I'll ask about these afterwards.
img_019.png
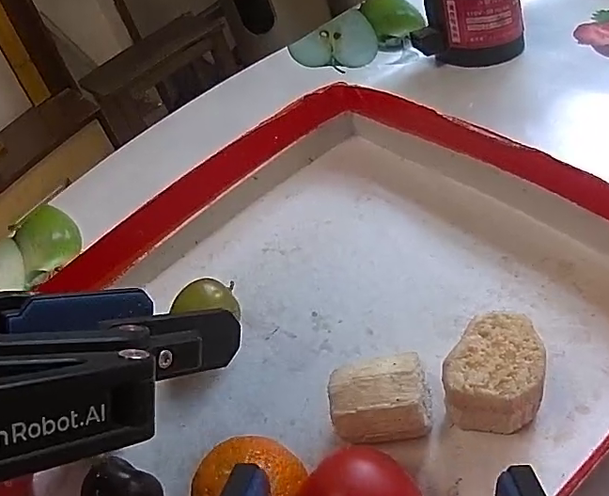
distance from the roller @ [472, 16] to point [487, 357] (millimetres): 229
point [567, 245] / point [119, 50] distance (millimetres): 2011
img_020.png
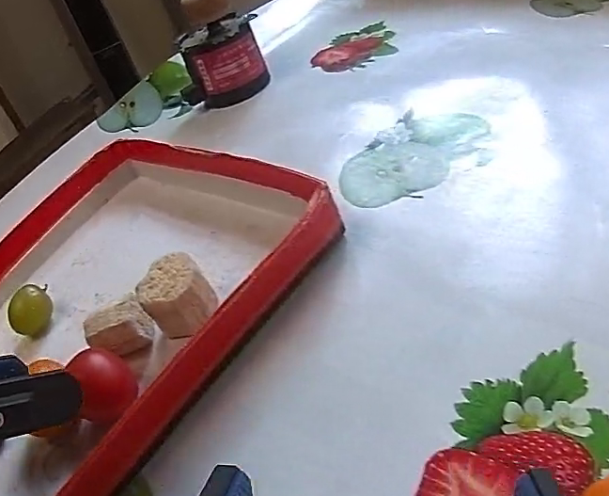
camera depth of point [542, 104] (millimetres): 309
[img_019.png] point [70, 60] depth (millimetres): 1863
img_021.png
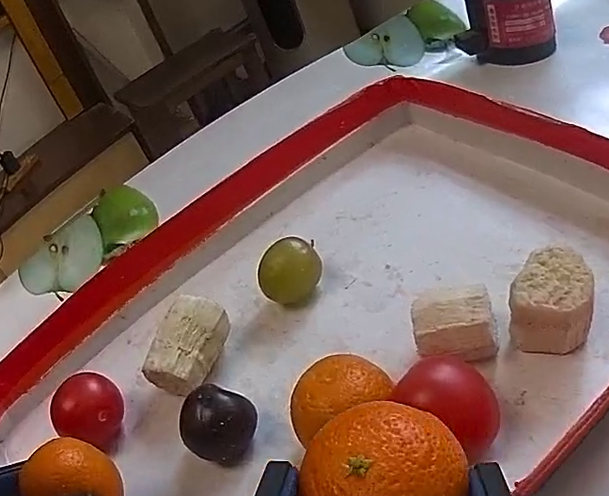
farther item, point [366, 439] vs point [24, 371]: point [24, 371]
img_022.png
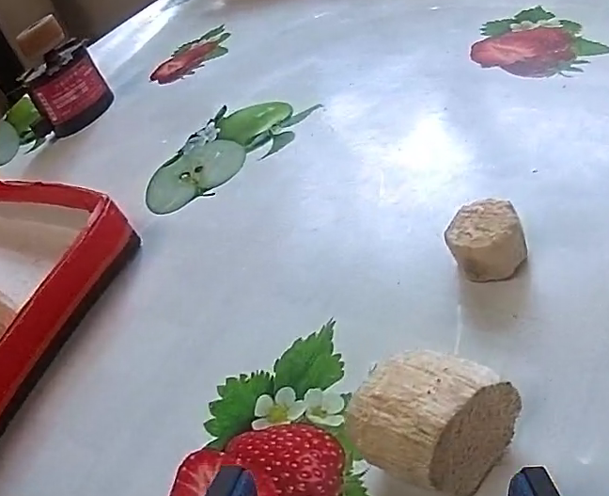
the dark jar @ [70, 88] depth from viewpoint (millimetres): 407
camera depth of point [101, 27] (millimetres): 1982
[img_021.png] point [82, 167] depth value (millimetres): 1680
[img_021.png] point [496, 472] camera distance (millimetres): 104
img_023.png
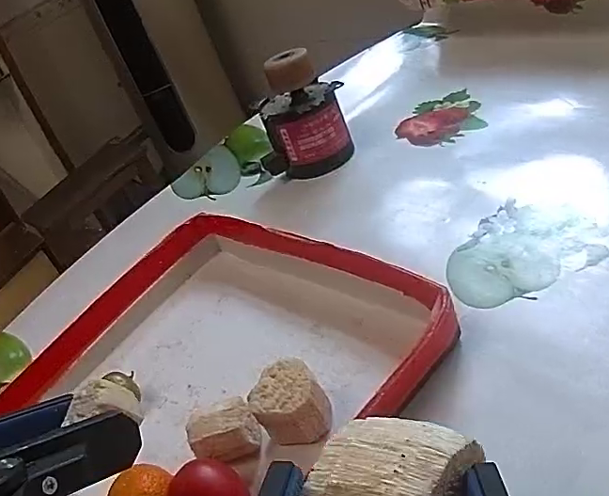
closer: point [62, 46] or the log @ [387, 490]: log @ [387, 490]
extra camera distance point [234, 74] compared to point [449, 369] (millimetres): 2018
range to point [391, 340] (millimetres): 269
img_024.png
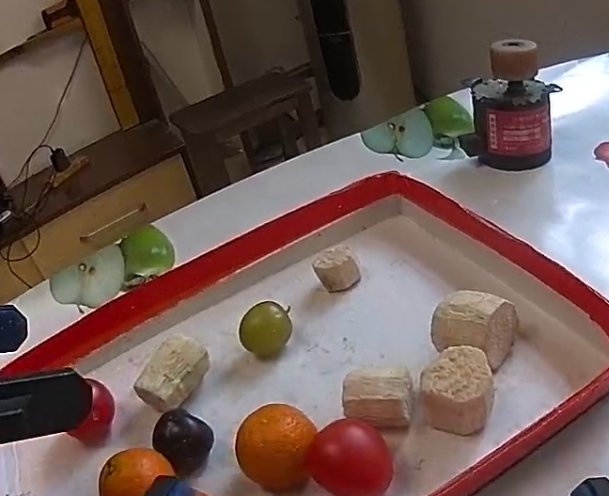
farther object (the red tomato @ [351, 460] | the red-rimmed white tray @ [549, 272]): red-rimmed white tray
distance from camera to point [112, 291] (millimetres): 381
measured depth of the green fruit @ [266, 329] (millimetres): 288
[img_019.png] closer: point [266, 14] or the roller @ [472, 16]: roller @ [472, 16]
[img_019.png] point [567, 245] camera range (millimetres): 202
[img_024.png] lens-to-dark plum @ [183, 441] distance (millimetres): 238
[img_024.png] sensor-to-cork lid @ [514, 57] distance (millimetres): 357
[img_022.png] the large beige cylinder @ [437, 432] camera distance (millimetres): 118
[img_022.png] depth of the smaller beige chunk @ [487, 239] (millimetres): 168
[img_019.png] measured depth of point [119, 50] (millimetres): 1918
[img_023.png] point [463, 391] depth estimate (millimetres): 233
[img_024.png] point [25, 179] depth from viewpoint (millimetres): 2008
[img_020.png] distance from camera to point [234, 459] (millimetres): 204
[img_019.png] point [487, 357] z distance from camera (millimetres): 146
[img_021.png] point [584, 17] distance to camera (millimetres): 381
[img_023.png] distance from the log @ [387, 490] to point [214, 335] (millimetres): 225
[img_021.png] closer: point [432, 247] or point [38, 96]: point [432, 247]
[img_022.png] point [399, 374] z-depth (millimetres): 132
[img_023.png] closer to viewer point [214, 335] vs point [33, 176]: point [214, 335]
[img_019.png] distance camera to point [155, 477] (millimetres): 172
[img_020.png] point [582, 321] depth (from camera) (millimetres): 196
